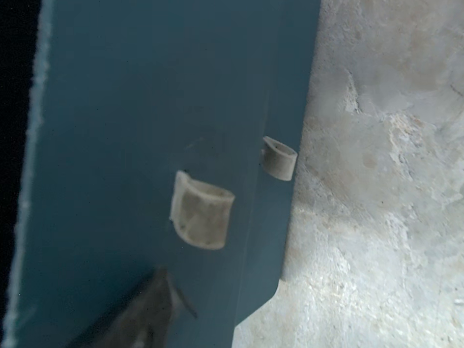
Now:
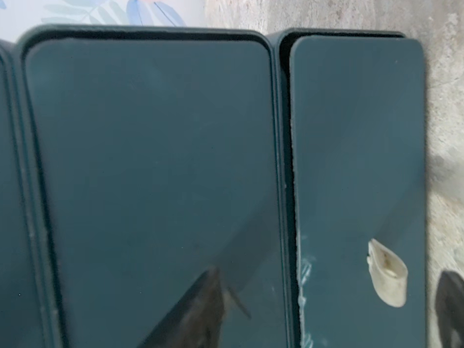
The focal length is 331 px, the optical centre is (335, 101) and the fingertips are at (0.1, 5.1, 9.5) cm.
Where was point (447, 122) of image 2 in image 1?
[316, 59]
